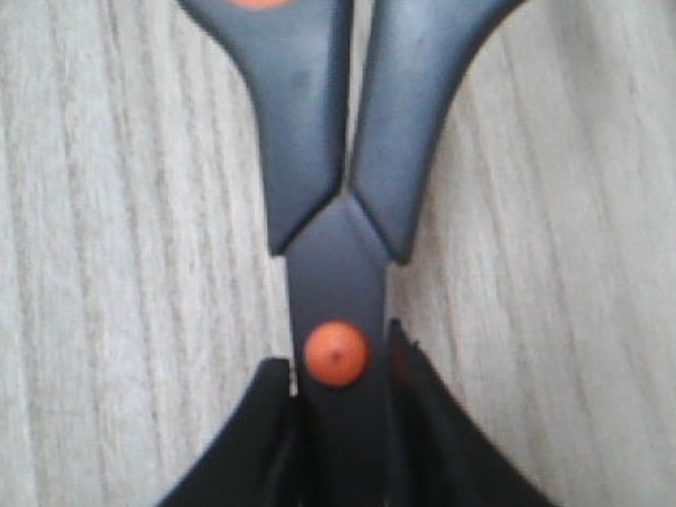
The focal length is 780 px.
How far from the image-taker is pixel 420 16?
0.290 feet

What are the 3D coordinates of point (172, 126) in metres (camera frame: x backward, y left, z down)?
(-0.179, 0.038, -0.029)

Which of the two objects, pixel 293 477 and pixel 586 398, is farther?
pixel 586 398

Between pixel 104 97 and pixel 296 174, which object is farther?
pixel 104 97

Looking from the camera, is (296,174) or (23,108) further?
(23,108)

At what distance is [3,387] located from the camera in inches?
6.57

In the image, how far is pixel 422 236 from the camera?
0.18 metres

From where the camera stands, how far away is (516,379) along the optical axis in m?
0.17

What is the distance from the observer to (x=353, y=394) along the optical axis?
0.324ft

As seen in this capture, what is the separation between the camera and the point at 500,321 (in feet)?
0.57

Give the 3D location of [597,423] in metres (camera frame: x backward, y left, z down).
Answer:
(-0.171, -0.055, 0.036)

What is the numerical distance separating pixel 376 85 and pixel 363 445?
0.147ft

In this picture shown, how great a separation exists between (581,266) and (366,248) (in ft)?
0.31

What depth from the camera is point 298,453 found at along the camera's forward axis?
9.8 centimetres

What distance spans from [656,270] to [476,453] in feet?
0.35

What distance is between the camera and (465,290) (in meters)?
0.17

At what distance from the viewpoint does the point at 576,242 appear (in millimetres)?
176

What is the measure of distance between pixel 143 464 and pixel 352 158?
0.10 m

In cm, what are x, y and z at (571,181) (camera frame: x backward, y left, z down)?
(-17.8, -5.3, -1.6)
